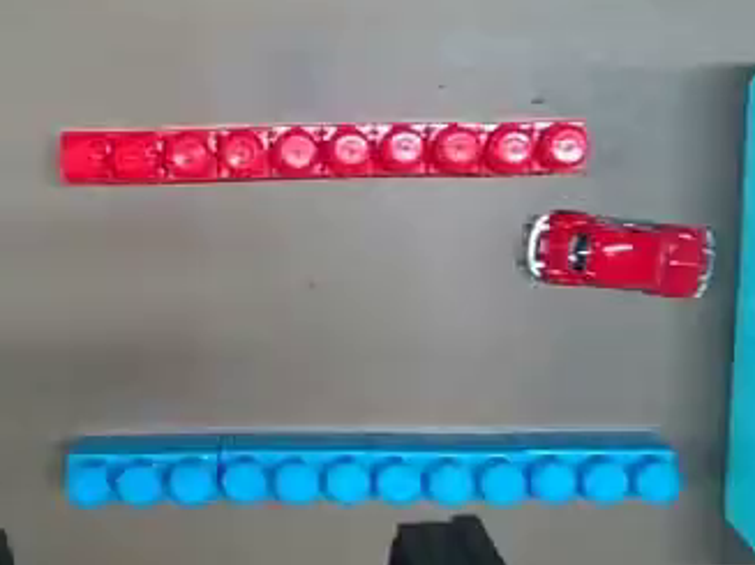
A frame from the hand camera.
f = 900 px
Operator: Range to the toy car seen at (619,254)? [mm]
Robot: It's roughly 545 millimeters from the lens.
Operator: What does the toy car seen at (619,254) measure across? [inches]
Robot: Maybe 1.6 inches.
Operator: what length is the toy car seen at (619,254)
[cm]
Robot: That's around 11.2 centimeters.
